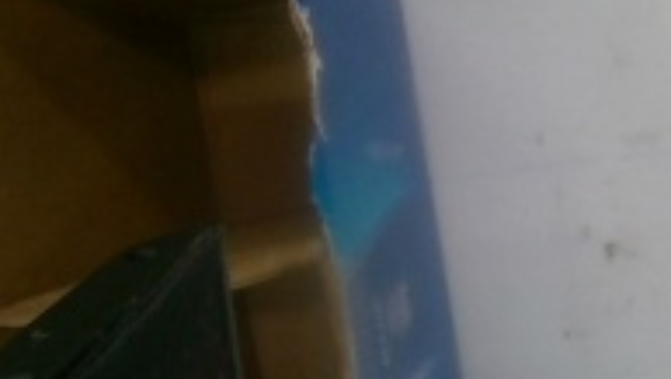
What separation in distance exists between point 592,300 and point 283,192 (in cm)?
14.7

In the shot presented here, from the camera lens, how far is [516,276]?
330 mm

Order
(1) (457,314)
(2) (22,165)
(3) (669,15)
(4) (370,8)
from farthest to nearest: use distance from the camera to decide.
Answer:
1. (1) (457,314)
2. (3) (669,15)
3. (4) (370,8)
4. (2) (22,165)

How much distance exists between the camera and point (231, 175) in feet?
1.164

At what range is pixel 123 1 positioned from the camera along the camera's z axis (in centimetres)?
29.9

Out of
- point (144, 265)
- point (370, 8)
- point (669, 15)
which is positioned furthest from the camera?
point (669, 15)

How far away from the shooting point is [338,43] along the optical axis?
8.40 inches

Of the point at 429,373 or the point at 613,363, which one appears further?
the point at 613,363

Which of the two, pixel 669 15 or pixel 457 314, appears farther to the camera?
pixel 457 314

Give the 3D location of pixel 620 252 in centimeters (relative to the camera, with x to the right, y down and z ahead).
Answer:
(12.5, 2.8, 31.6)

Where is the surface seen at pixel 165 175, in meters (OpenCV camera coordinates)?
(-0.065, -0.005, 0.319)

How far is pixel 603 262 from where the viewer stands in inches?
12.53

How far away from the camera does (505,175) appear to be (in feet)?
1.075

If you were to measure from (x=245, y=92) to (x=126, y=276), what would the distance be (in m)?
0.267

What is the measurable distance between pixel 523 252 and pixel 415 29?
0.109m

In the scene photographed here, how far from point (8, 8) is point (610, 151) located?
0.226 metres

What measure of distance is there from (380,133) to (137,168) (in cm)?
10.2

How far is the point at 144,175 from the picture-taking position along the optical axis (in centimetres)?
30.4

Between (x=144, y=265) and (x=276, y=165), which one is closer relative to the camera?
(x=144, y=265)

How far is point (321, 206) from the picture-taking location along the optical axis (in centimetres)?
18.0

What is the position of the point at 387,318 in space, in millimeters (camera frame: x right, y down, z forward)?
(16, 38, 221)

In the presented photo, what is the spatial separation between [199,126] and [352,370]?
0.195 metres

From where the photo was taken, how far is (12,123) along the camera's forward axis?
0.237 m
